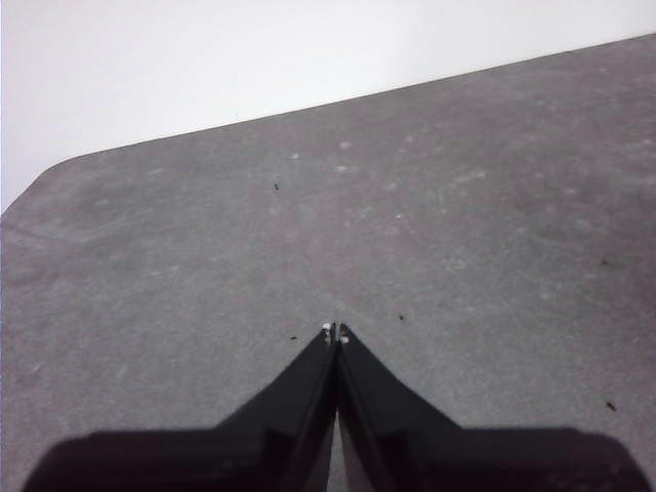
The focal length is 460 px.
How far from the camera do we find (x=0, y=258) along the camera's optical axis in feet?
1.59

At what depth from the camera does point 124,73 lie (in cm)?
69.7

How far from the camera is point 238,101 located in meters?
0.74

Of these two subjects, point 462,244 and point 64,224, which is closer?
point 462,244

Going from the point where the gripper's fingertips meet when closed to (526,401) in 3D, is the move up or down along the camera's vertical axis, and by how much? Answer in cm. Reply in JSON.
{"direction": "down", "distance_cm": 5.4}

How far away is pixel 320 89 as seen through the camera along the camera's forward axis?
752 millimetres

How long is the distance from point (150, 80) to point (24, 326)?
0.46 m

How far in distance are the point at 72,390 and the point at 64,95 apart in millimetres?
558

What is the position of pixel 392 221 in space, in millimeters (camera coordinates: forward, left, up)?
(418, -51, 22)

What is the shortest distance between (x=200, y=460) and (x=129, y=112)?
2.538ft

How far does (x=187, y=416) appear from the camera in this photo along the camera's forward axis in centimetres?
27.3

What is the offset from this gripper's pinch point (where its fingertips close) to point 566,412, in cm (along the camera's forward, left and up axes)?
(10.4, -11.7, -5.7)

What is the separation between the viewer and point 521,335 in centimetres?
28.3

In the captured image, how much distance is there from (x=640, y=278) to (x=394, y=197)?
218 mm

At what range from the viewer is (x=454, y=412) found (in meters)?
0.25

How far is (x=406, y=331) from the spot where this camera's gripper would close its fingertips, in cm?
17.7

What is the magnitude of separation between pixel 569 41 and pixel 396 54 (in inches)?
11.68

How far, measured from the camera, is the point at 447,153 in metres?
0.52

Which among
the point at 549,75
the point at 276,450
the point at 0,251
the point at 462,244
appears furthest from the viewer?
the point at 549,75

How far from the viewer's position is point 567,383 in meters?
0.25

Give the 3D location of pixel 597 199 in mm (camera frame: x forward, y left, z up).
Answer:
(394, -220, 40)

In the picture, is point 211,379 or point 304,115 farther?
point 304,115

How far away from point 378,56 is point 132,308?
1.830 feet

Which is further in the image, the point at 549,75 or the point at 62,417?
the point at 549,75

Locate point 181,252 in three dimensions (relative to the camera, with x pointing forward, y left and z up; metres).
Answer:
(0.434, 0.143, -0.005)

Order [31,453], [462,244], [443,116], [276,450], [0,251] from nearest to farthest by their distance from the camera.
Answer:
[276,450] → [31,453] → [462,244] → [0,251] → [443,116]

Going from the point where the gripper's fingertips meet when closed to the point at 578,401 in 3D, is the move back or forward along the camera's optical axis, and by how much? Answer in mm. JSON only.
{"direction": "forward", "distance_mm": 108}
